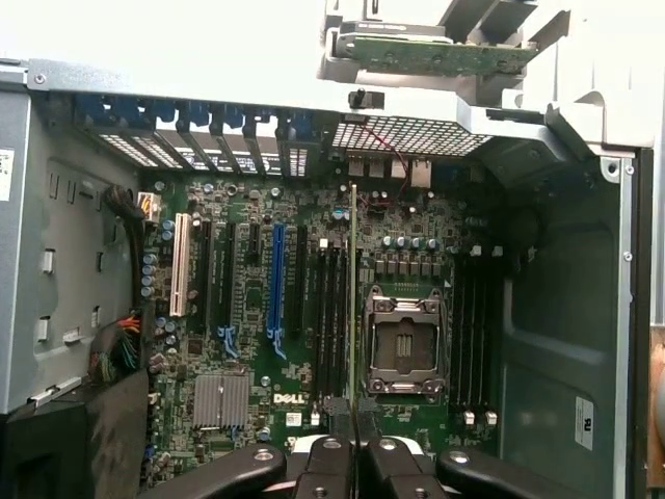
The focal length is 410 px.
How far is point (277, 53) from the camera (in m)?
0.385
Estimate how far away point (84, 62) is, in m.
0.206
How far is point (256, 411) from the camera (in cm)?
35.4
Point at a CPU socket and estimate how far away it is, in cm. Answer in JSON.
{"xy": [405, 327], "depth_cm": 36.5}
